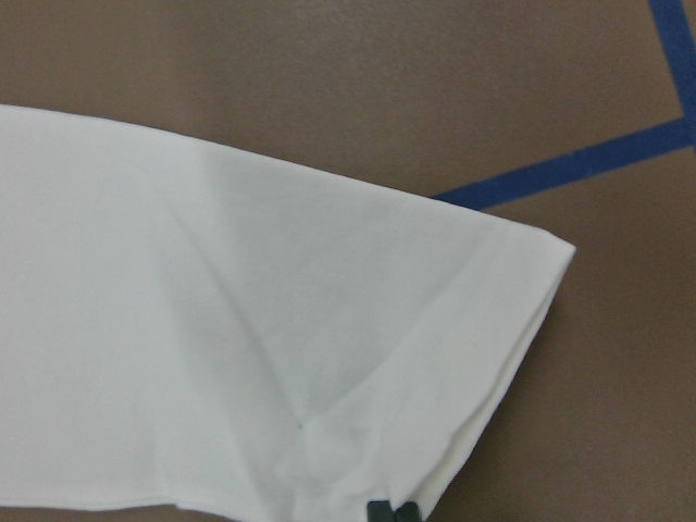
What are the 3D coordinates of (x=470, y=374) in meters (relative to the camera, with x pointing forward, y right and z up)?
(0.187, 0.045, -0.043)

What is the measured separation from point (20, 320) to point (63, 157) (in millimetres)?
74

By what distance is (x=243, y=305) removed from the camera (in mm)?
204

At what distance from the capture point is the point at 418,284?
19.4cm

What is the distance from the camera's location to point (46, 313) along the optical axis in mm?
217

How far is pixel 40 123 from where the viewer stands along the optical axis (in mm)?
215

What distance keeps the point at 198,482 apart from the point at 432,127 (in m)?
0.170

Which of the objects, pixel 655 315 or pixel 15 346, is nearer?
pixel 655 315

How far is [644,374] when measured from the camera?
0.183 meters

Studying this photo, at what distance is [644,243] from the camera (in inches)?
7.16

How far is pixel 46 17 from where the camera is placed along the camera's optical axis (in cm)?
21.4

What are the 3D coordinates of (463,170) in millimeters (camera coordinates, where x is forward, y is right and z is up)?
(191, 43, 34)

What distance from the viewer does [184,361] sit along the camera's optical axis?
0.679 ft

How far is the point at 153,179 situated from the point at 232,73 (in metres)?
0.054

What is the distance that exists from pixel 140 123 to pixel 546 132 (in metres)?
0.162

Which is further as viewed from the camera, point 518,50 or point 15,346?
point 15,346

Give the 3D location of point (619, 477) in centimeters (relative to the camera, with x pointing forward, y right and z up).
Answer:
(18.6, 10.0, -8.1)

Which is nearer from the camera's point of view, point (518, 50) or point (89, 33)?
point (518, 50)

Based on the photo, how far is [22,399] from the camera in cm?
22.0

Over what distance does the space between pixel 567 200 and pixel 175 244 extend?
0.505 feet

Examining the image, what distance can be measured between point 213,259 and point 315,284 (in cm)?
4.3
